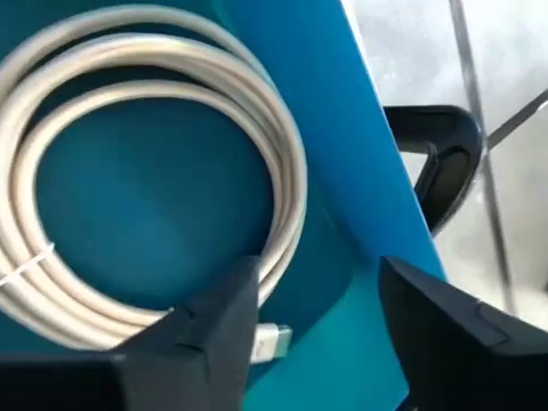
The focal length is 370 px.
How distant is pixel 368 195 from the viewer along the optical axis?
18.0 centimetres

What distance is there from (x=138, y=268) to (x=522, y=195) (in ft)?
7.51

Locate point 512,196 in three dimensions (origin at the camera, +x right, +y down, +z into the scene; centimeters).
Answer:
(127.2, -4.6, 190.8)

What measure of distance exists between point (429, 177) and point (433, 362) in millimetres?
144

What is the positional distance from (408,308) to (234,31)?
0.14m

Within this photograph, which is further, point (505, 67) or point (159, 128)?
point (505, 67)

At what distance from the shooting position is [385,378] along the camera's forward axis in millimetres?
198

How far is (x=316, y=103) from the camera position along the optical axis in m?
0.16

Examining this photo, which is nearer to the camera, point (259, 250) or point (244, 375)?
point (244, 375)

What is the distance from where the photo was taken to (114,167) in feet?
0.50

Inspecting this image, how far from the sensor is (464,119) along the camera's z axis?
0.21 metres

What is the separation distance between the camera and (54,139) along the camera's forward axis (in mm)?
140

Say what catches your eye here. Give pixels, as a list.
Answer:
- white coiled cable [134,171]

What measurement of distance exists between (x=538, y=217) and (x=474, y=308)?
8.304ft

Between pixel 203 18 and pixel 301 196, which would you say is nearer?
pixel 203 18

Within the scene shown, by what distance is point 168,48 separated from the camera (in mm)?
132

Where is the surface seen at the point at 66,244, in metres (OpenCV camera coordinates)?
(-0.082, 0.016, 0.149)

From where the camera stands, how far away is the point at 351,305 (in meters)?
0.23
